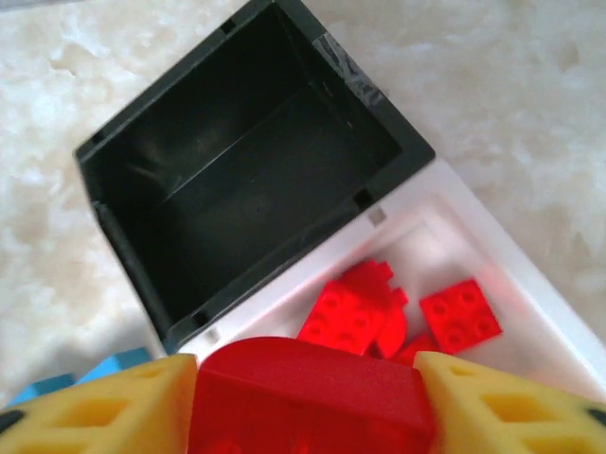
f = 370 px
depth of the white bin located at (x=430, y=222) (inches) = 9
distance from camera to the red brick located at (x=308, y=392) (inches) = 3
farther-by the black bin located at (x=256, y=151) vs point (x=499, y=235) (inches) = 4
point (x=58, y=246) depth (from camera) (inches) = 11
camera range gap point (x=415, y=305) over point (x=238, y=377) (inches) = 6
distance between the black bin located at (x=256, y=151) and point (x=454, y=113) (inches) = 5
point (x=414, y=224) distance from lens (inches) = 9
